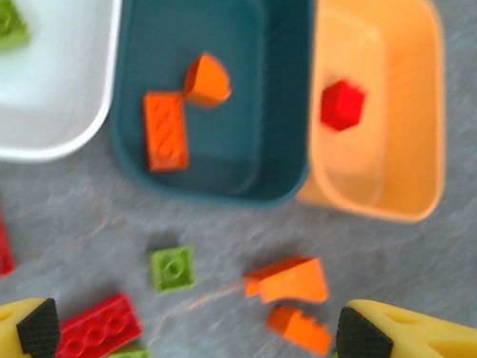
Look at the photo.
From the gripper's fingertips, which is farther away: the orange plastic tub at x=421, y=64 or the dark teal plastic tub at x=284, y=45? orange plastic tub
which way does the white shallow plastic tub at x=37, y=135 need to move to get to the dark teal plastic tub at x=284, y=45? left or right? right
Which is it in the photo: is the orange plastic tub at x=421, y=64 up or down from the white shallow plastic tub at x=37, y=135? up
